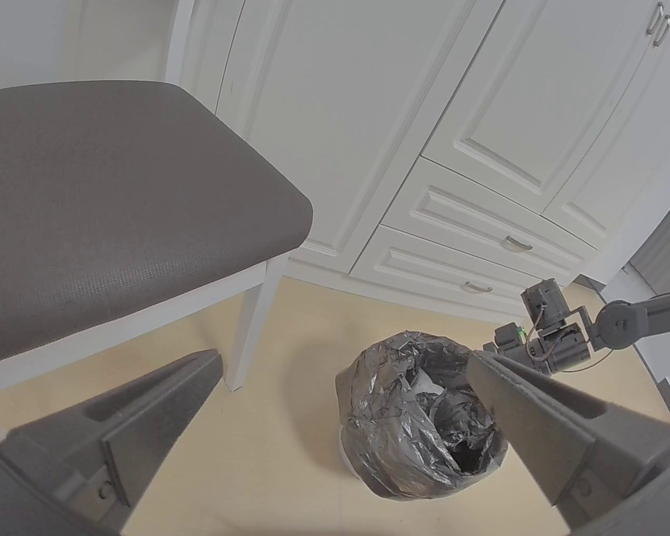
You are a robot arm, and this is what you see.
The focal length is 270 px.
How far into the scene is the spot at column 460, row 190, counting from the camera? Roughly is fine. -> around 55 cm
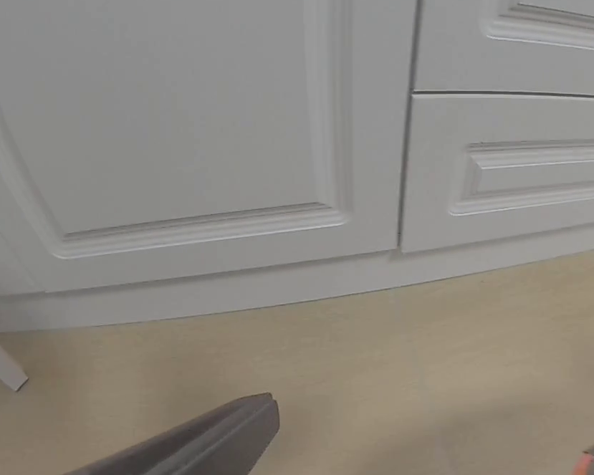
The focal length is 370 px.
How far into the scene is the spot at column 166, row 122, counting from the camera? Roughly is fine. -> around 29 cm
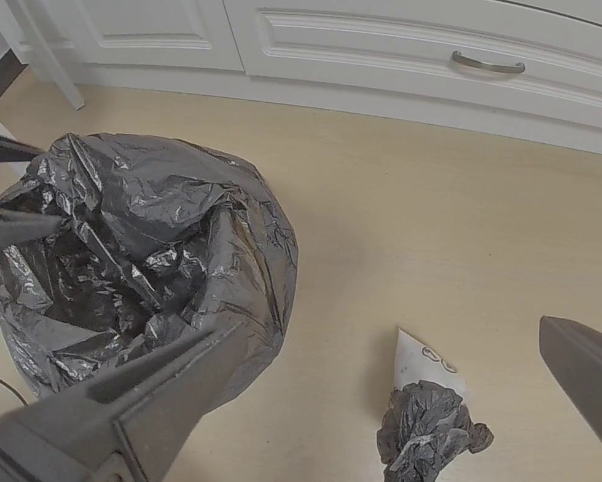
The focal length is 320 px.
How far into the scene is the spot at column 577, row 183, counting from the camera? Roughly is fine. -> around 41 cm
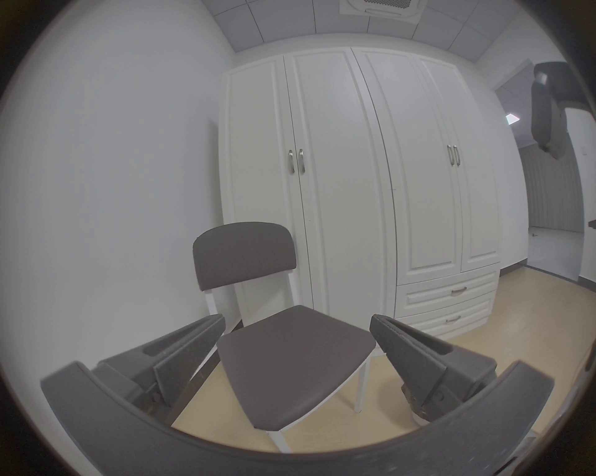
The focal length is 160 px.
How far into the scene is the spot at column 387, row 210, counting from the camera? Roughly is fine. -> around 63 cm
